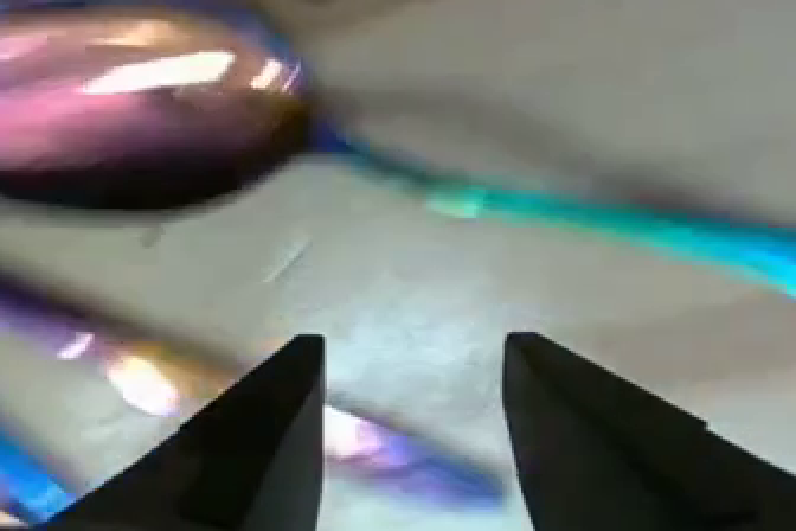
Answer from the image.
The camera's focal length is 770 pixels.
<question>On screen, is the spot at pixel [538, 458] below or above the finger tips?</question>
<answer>In the picture, the spot at pixel [538, 458] is below the finger tips.</answer>
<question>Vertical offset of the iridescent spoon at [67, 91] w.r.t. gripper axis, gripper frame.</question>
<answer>Approximately 35 millimetres up.</answer>
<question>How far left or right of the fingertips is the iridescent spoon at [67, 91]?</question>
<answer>Around 55 millimetres to the left.</answer>
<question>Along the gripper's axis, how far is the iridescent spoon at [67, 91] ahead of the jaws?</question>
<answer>That'd be 25 millimetres.</answer>
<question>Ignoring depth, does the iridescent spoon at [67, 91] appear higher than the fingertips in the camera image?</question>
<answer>Yes.</answer>
